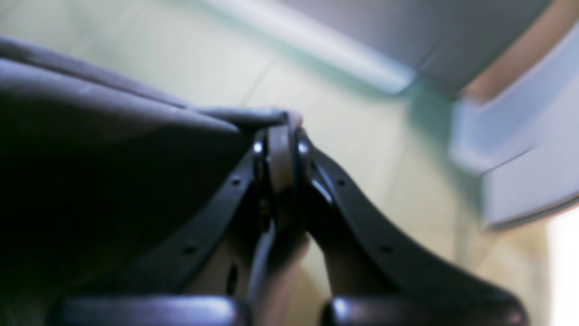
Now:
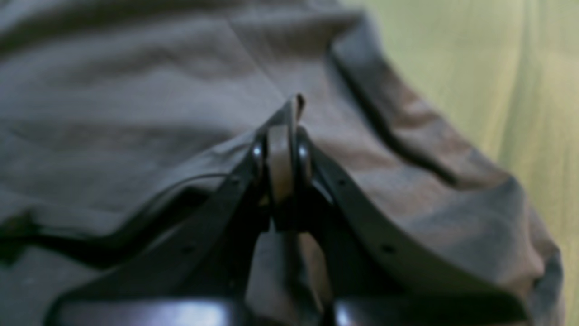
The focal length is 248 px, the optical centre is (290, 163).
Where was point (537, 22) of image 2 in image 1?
hidden
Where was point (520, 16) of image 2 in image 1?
hidden
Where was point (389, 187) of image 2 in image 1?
out of view
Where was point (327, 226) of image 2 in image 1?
on the gripper
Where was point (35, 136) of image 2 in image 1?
out of view
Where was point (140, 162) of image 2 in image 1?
out of view
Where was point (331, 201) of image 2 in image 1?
on the gripper
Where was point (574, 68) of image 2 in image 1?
hidden
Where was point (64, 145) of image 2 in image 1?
out of view
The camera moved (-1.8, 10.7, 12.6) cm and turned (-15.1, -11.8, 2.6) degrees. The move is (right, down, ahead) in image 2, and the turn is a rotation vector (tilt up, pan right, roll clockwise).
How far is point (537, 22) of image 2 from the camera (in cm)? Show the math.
Match in image 1: hidden, so can't triangulate
Depth by eye ≈ 19.5 cm
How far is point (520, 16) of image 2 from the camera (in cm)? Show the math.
Match in image 1: hidden, so can't triangulate
Depth by eye ≈ 19.6 cm
